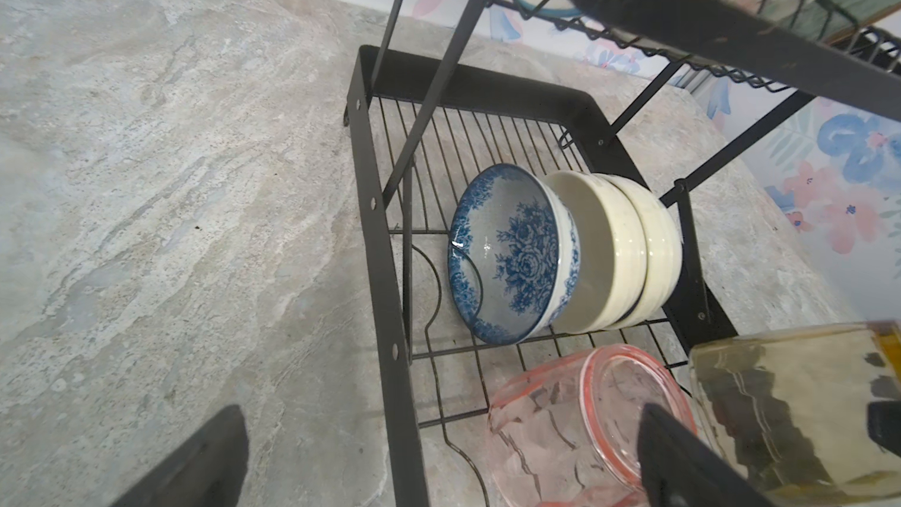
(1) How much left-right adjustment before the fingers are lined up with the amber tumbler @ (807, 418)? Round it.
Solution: Right: 7 in.
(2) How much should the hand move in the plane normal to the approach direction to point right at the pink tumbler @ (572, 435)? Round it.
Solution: Right: 3 in; down: 4 in.
